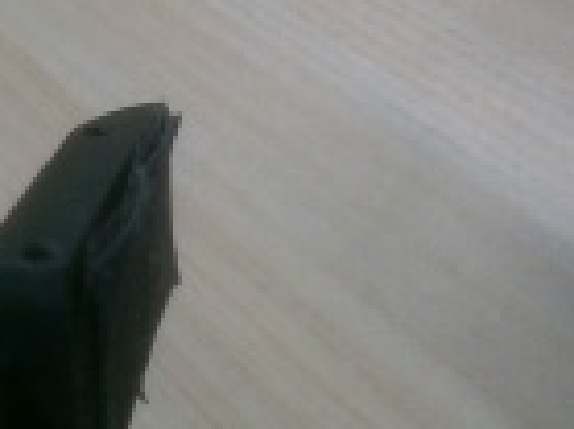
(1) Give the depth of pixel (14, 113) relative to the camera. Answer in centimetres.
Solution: Its depth is about 18.4 centimetres.
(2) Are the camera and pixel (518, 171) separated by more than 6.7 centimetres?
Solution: Yes.
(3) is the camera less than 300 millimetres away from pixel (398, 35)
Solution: Yes.
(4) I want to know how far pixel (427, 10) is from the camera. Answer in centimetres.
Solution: 15.8 centimetres, roughly.
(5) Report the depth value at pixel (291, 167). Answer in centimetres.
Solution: Close to 15.6 centimetres.
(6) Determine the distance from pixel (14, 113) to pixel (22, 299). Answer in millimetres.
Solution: Looks like 125 millimetres.
